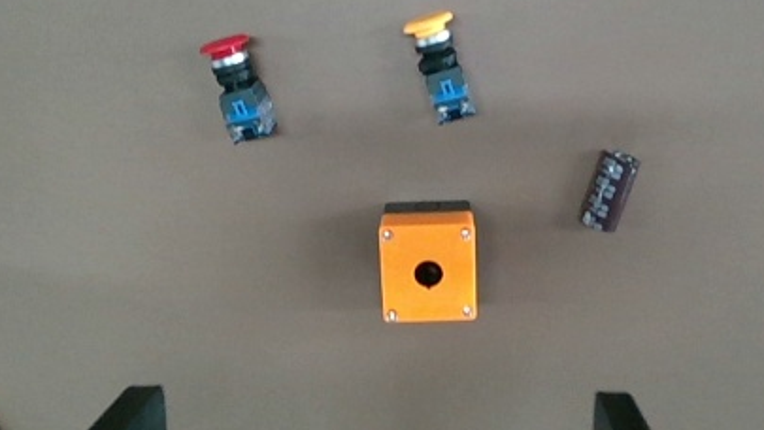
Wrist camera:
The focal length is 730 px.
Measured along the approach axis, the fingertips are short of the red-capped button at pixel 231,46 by 39.4 centimeters.
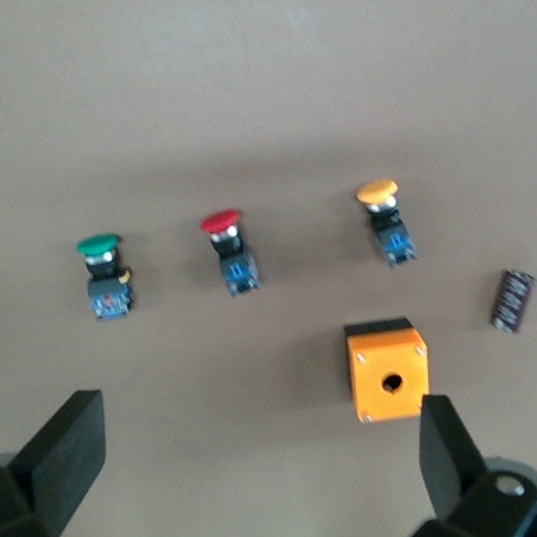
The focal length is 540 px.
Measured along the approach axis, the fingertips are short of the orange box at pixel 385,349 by 35.1 centimeters.
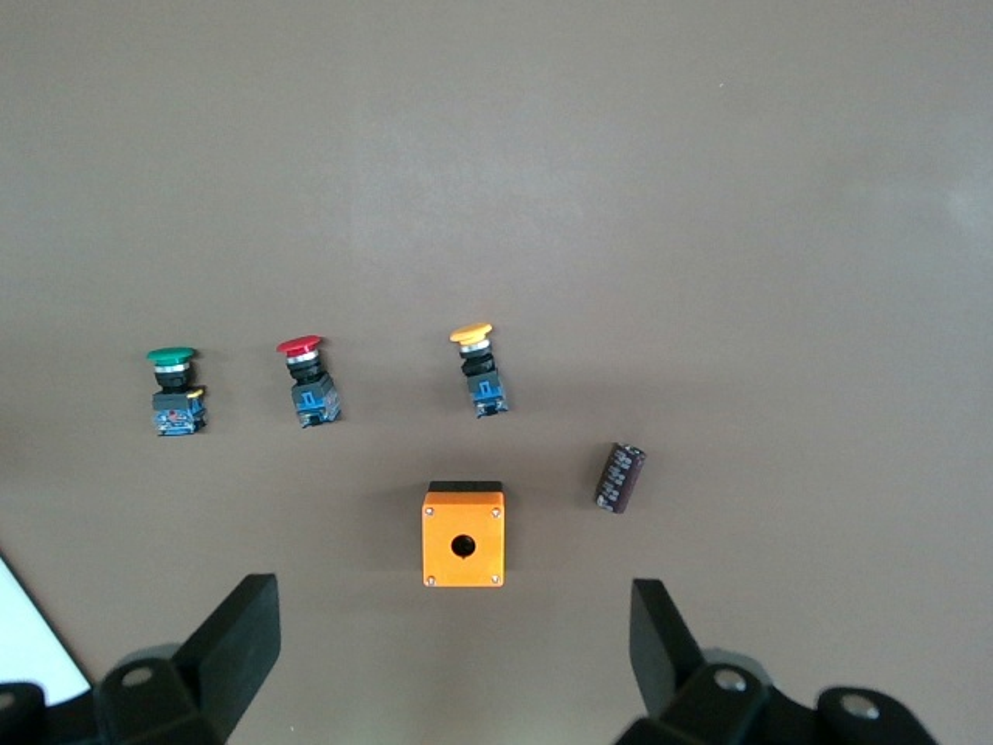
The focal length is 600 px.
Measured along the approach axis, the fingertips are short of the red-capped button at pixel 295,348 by 37.4 centimeters.
